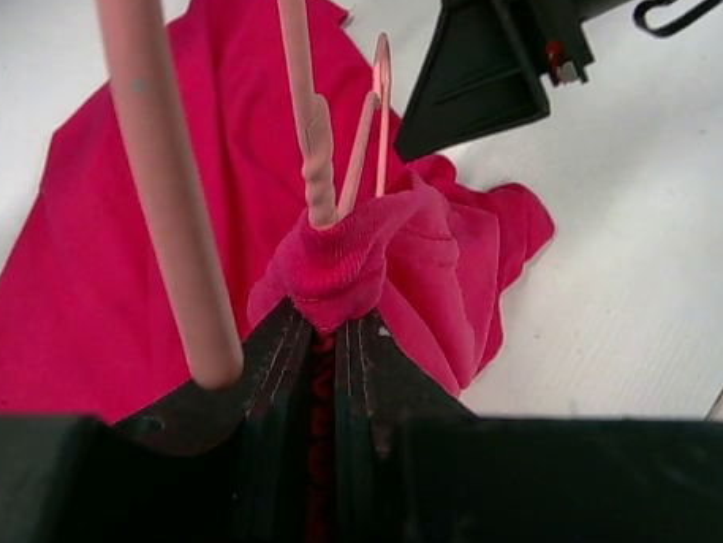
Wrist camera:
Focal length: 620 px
Work out which of the spot at pixel <154, 152> and the spot at pixel <86, 230> is closer to the camera.
the spot at pixel <154, 152>

Work out which of the spot at pixel <386, 15> and the spot at pixel <68, 273> is closer to the camera.
the spot at pixel <68, 273>

From this vantage point, how far off is the spot at pixel <29, 285>, in mm?
approximately 399 millimetres

dist the spot at pixel <29, 285> to the spot at pixel <628, 108>, in mm?
approximately 429 millimetres

The spot at pixel <632, 377> closer than 700 millimetres to the lens?
yes

Need depth of the spot at pixel <628, 108> from the camera. In mm, please.
approximately 437 millimetres

